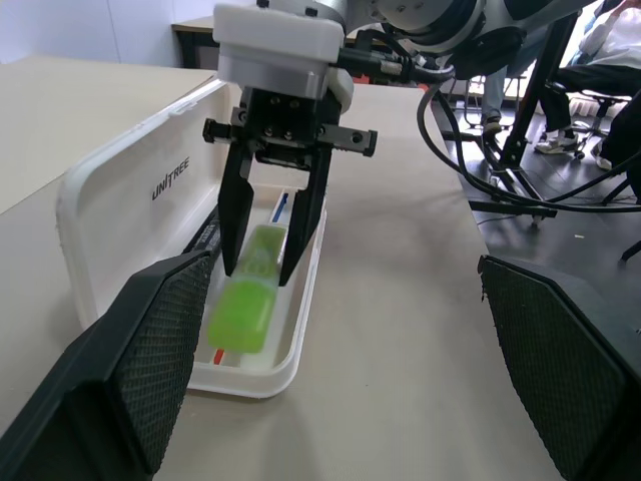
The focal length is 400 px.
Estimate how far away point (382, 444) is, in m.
0.191
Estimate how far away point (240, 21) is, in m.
0.150
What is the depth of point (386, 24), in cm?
25.2
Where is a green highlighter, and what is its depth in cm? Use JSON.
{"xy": [241, 316], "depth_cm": 21.2}
